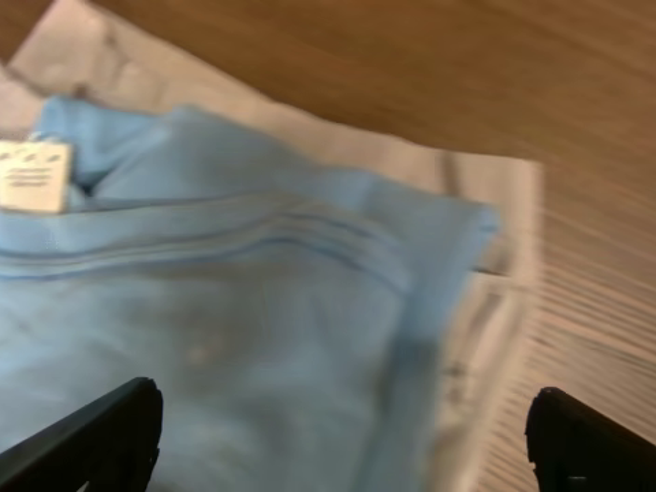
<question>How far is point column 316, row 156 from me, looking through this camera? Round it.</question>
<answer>21 centimetres</answer>
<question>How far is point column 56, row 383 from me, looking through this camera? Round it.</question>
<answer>13 centimetres</answer>
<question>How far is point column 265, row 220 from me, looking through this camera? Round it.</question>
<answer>14 centimetres</answer>
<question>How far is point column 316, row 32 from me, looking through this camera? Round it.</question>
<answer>22 centimetres</answer>
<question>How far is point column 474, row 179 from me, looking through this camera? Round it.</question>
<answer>18 centimetres</answer>
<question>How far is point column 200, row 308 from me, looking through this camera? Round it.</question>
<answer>13 centimetres</answer>
